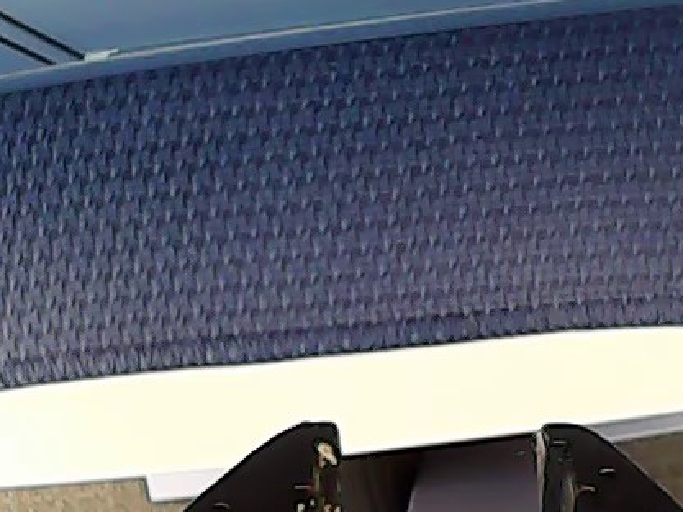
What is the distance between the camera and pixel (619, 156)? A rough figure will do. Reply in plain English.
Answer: Depth: 0.32 metres.
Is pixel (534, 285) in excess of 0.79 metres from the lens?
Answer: No
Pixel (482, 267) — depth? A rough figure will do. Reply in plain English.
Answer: Pixel (482, 267) sits about 0.32 metres away.
